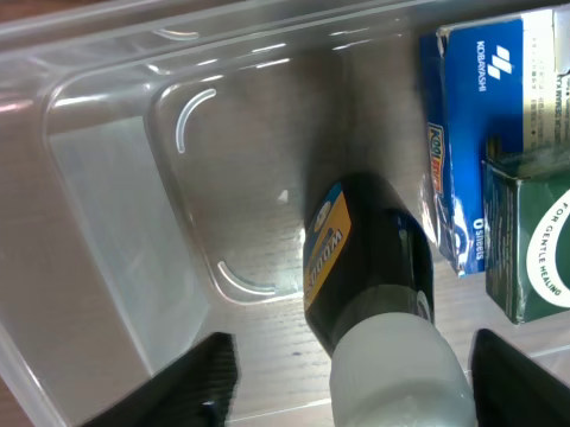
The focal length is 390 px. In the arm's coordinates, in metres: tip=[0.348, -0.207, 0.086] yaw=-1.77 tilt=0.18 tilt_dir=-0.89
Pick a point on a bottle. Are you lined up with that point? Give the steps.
Bottle: at (400, 386)
Where the gripper would land: (320, 222)
Gap right in the picture ≈ 0.009 m
Gap up in the picture ≈ 0.008 m (as if seen from straight overhead; perspective puts the point's pixel below the landing spot)
Picture right, in the arm's axes = (cos(yaw), sin(yaw)) = (cos(-1.77), sin(-1.77)) = (-0.198, -0.980)
Picture up, in the arm's axes = (-sin(yaw), cos(yaw)) = (0.980, -0.198)
Move = gap right × picture right + gap up × picture up = 0.009 × (-0.198, -0.980) + 0.008 × (0.980, -0.198) = (0.006, -0.010) m
New position = tip + move = (0.348, -0.207) + (0.006, -0.010) = (0.354, -0.217) m
Length of the move = √(0.006² + (-0.010)²) = 0.012 m
Lined up (within 0.02 m)? 0.012 < 0.02, so yes
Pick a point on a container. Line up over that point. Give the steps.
Container: at (157, 112)
Where the gripper would land: (320, 222)
Gap right in the picture ≈ -0.069 m
Gap up in the picture ≈ 0.051 m
Picture right, in the arm's axes = (cos(yaw), sin(yaw)) = (cos(-1.77), sin(-1.77)) = (-0.198, -0.980)
Picture up, in the arm's axes = (-sin(yaw), cos(yaw)) = (0.980, -0.198)
Move = gap right × picture right + gap up × picture up = -0.069 × (-0.198, -0.980) + 0.051 × (0.980, -0.198) = (0.064, 0.058) m
New position = tip + move = (0.348, -0.207) + (0.064, 0.058) = (0.412, -0.149) m
Length of the move = √(0.064² + 0.058²) = 0.086 m
Already lined up (within 0.02 m)? 0.086 ≥ 0.02, so no
